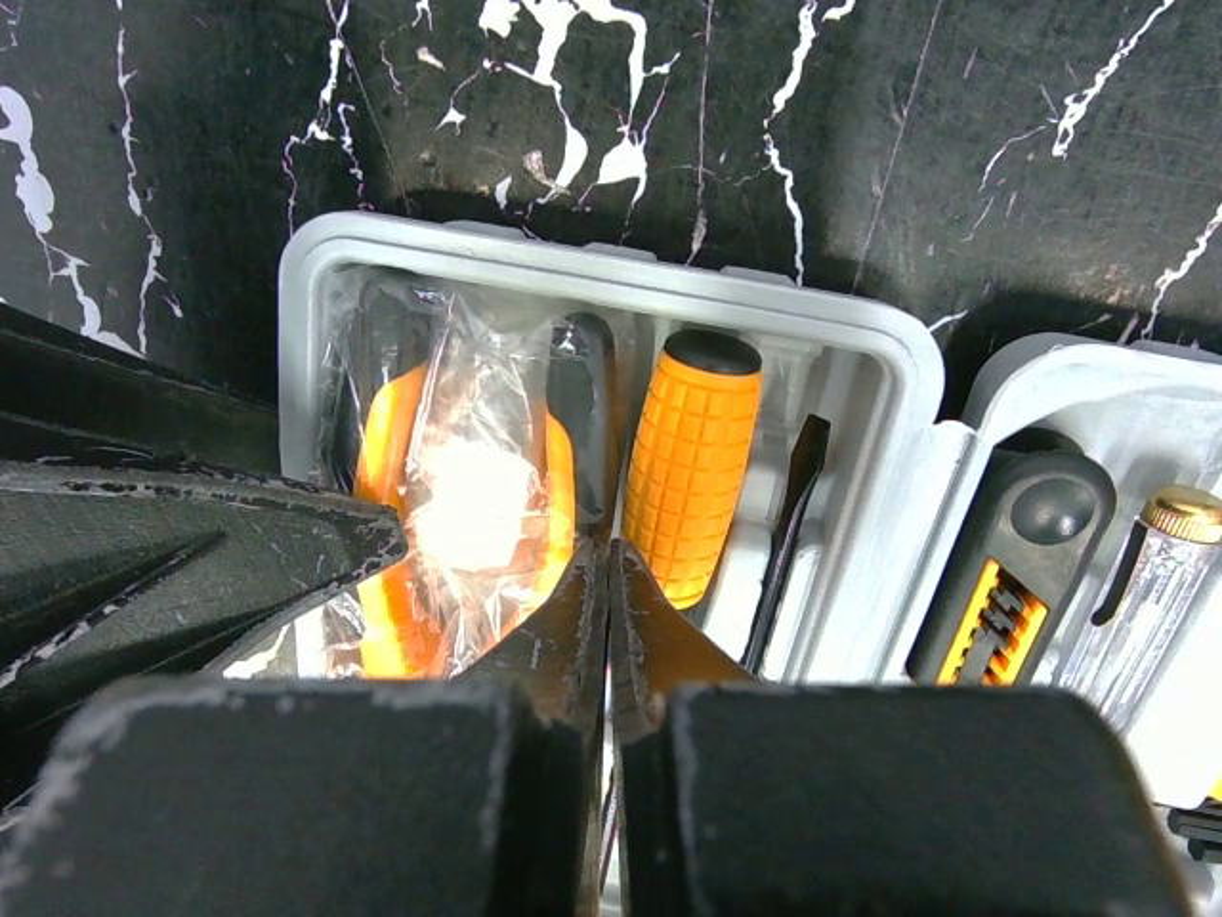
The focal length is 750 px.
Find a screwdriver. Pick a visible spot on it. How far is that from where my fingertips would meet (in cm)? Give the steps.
Where the fingertips would meet: at (609, 564), depth ≈ 14.9 cm
Screwdriver: at (701, 402), depth ≈ 13.5 cm
Forward = object depth - fingertip depth = 13.5 - 14.9 = -1.4 cm
Right of the fingertips ≈ 1.7 cm
Down from the fingertips ≈ -3.1 cm
Straight-line distance = √(forward² + right² + down²) = √((-1.4)² + 1.7² + (-3.1)²) = 3.8 cm
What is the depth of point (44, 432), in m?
0.11
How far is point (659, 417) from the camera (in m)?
0.14
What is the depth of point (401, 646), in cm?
16.5
